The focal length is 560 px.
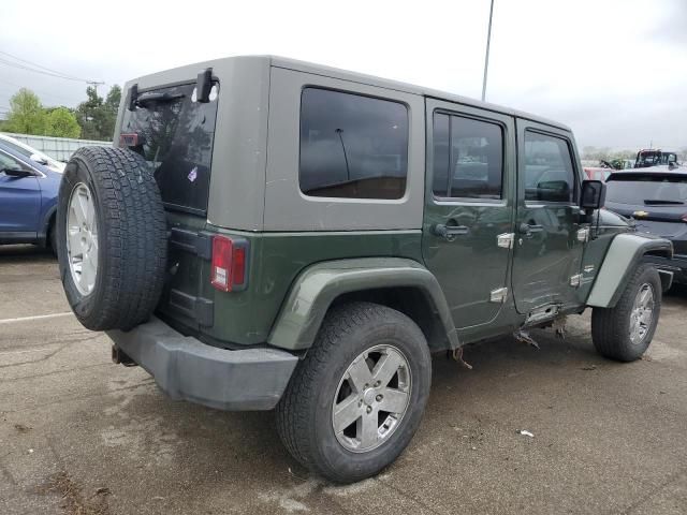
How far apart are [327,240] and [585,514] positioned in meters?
1.72

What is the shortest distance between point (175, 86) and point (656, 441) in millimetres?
3378

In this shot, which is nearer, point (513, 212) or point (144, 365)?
point (144, 365)

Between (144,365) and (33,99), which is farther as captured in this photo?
(33,99)

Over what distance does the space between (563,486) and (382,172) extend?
5.93 ft

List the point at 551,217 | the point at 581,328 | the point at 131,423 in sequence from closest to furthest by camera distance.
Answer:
the point at 131,423
the point at 551,217
the point at 581,328

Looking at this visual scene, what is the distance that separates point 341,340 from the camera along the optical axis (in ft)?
8.33

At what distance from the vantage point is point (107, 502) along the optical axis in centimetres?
248

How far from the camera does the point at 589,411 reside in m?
3.72

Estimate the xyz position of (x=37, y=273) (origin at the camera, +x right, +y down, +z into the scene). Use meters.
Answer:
(-3.80, 0.19, 6.98)

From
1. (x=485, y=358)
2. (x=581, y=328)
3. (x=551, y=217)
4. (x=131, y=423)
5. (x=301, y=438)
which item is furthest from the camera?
(x=581, y=328)

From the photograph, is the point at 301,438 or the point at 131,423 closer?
the point at 301,438

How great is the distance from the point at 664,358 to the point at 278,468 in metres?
3.78

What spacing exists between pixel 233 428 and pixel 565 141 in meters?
3.08

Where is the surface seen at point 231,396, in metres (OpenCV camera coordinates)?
(-0.46, 0.57, 2.31)

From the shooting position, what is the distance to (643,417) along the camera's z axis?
3668 mm

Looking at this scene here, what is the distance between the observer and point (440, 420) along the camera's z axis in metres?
3.48

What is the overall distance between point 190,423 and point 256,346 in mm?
1111

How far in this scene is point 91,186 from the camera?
8.11ft

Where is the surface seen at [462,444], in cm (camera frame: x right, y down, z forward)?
(67, 106, 317)

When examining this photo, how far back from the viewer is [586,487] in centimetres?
280

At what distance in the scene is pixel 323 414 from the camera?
2.51m

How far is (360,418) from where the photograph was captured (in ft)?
8.94
